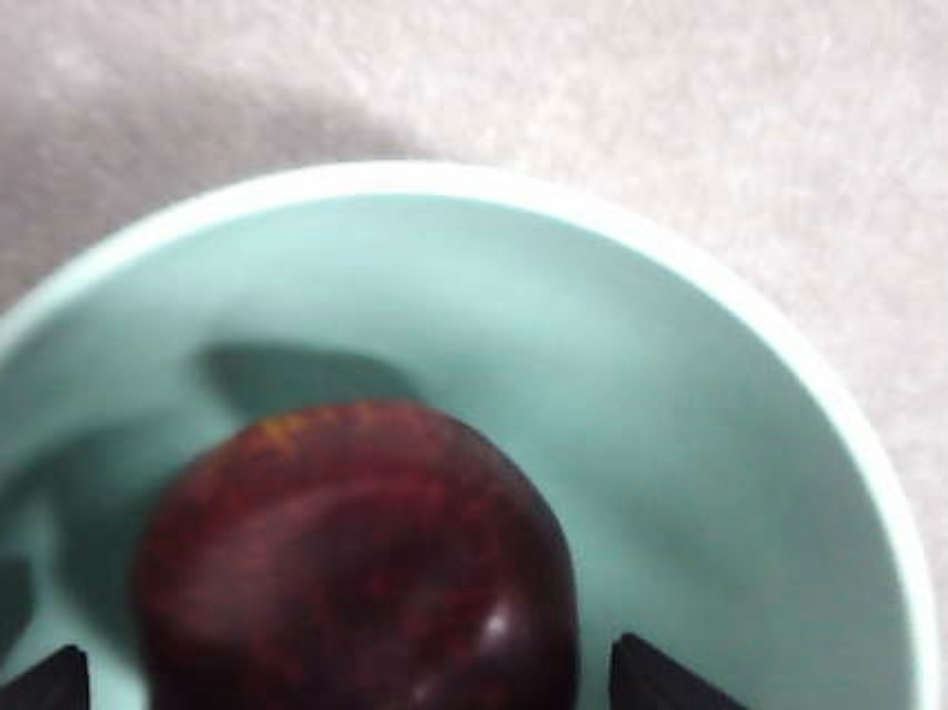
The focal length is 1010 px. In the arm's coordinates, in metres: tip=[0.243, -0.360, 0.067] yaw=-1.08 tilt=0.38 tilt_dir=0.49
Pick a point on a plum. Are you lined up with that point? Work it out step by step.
Plum: pixel (358, 651)
Spot straight below the gripper: (362, 669)
Error right in the image ≈ 0.000 m
Error up in the image ≈ 0.006 m
Image right, in the arm's axes = (cos(yaw), sin(yaw)) = (cos(-1.08), sin(-1.08)) = (0.471, -0.882)
Image up, in the arm's axes = (-sin(yaw), cos(yaw)) = (0.882, 0.471)
Move = error right × image right + error up × image up = 0.000 × (0.471, -0.882) + 0.006 × (0.882, 0.471) = (0.005, 0.003) m
New position = tip + move = (0.243, -0.360) + (0.005, 0.003) = (0.248, -0.357) m
Length of the move = √(0.005² + 0.003²) = 0.006 m
Lined up (within 0.02 m)? 0.006 < 0.02, so yes
